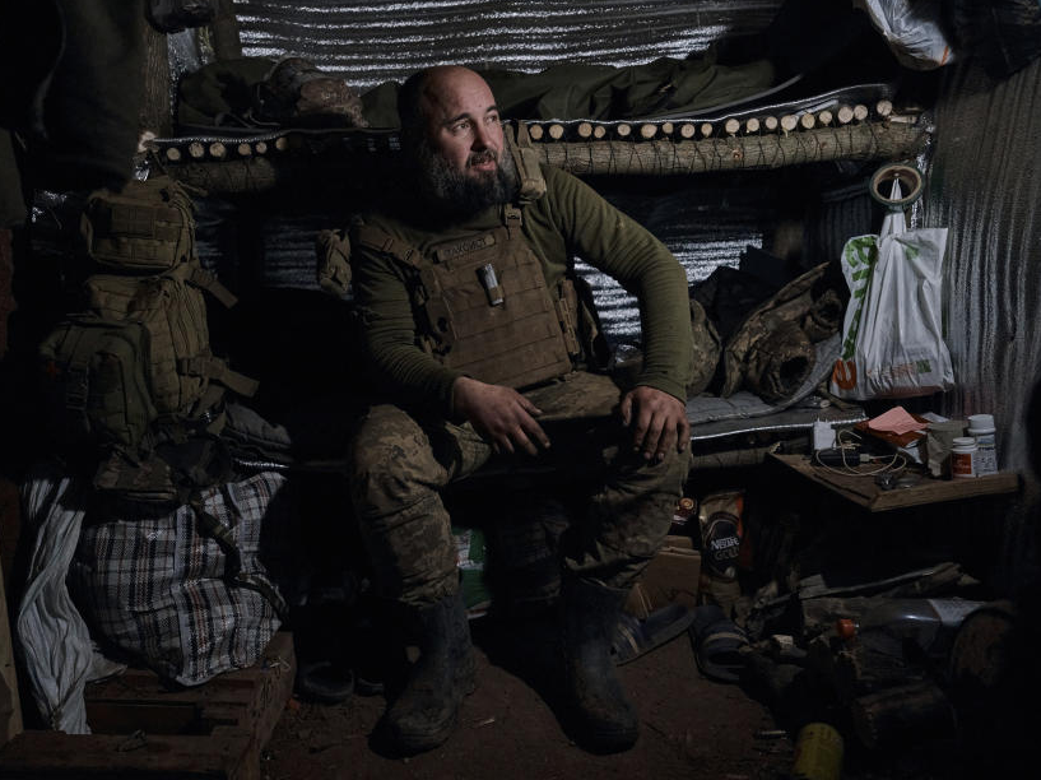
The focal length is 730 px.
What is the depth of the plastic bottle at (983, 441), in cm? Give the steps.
Opposite edges: (978, 413), (990, 474)
Physical size ≈ 22.6 cm
Size in the image = √((990 − 978)² + (474 − 413)²) = 62 px
Distance from the camera = focal length × physical size / size in the image = 730 × 22.6 / 62 = 266.1 cm
